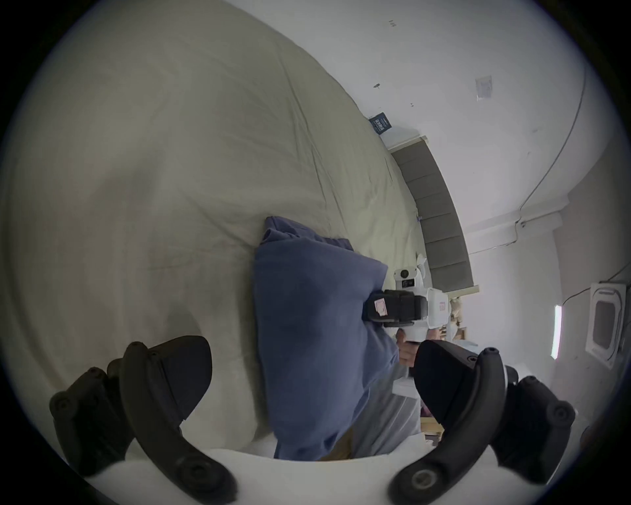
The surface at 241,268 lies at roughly 129 millimeters from the camera.
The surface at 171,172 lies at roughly 97 millimeters from the camera.
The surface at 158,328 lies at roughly 74 millimeters from the camera.
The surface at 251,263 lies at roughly 137 millimeters from the camera.
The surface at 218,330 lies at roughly 103 millimeters from the camera.
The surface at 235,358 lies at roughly 106 millimeters from the camera.
